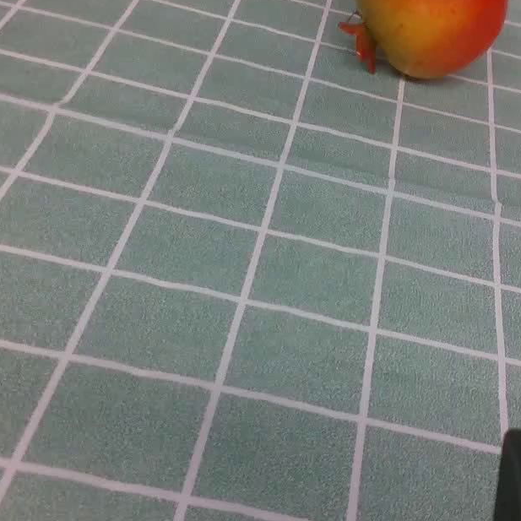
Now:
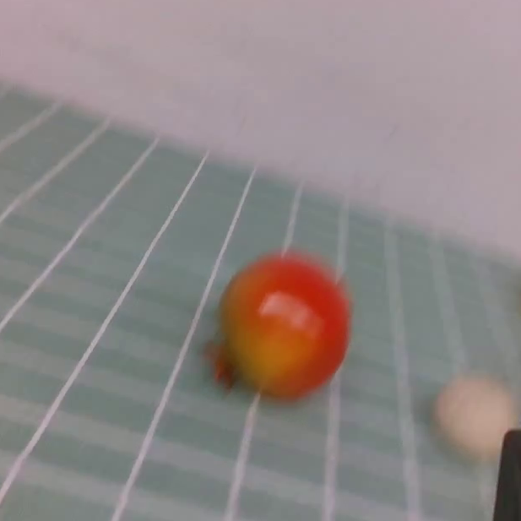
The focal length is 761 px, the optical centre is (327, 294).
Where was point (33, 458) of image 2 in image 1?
[184, 135]
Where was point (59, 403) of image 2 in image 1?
[202, 82]
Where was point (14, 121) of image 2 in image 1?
out of view
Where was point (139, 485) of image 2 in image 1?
[294, 160]
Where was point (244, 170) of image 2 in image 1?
out of view
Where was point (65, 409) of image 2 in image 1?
[209, 88]
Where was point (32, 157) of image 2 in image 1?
out of view
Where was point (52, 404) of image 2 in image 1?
[195, 83]
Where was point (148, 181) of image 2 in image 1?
out of view
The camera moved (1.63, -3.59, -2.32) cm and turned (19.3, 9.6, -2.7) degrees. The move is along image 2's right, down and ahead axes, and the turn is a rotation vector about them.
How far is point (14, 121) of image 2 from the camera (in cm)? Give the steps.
Match in image 1: out of view, so can't triangulate
Estimated depth ≈ 66.5 cm
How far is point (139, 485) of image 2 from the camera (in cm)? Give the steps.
Match in image 1: (294, 160)
Lens distortion: small
With the camera's turn undone = (294, 160) rotated by (-19.3, -9.6, 2.7) degrees = (164, 415)
Disparity in y = 415 − 485 = -70 px
Pixels from centre = 415 − 294 = 121 px
Depth = (focal length × move down − pixels from centre × move ahead) / disparity = (761 × (-3.59) − 121 × (-2.32)) / (-70) = (-2731.99 − (-280.72)) / (-70) = -2451.27 / (-70) = 35.0 cm
